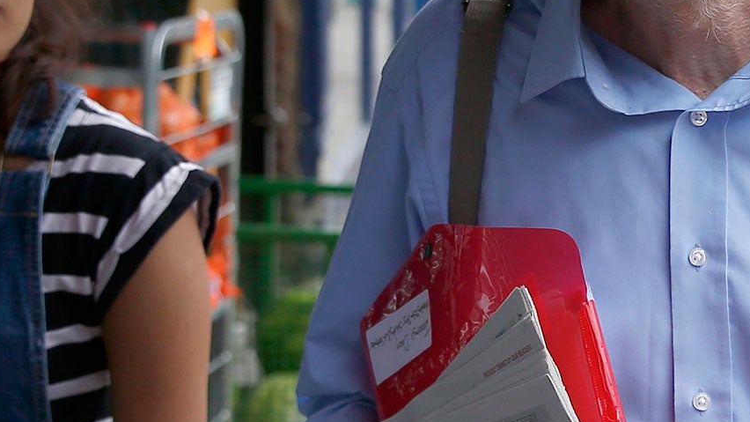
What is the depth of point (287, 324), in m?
5.258
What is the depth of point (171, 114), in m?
4.305
